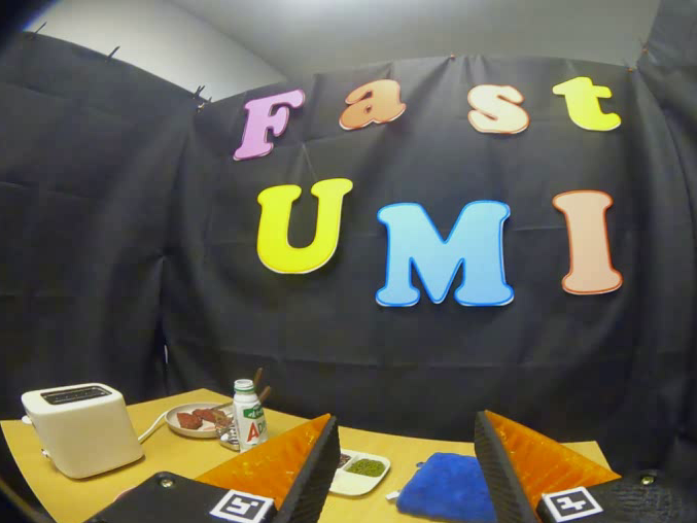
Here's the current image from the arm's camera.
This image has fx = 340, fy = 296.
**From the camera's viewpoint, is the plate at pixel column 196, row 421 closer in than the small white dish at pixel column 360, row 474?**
no

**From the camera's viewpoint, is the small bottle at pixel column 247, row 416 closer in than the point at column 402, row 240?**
yes

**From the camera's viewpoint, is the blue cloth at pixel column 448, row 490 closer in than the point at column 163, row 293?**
yes

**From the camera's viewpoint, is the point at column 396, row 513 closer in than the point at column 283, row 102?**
yes

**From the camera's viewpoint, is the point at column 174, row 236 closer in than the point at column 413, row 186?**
no

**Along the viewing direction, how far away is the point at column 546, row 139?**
The camera depth at the point at column 546, row 139 is 0.757 meters.

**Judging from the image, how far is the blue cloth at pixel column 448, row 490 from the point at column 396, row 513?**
Straight-line distance, the blue cloth at pixel column 448, row 490 to the point at column 396, row 513: 0.099 meters.

